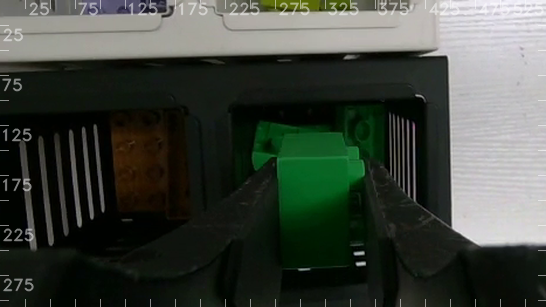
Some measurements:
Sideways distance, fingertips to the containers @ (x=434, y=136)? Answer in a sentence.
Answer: Centering the tool tip on the containers @ (x=434, y=136) calls for a sideways translation of 1.7 in to the right.
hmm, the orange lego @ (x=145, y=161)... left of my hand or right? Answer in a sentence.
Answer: From the hand's current position, the orange lego @ (x=145, y=161) is to the left.
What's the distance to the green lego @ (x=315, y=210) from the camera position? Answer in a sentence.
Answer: The estimated depth of the green lego @ (x=315, y=210) from the camera is 4.8 in.
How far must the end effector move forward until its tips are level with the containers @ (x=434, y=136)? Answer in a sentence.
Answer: Looking down the gripper's axis, the fingertips are behind the containers @ (x=434, y=136) by 1.0 in.
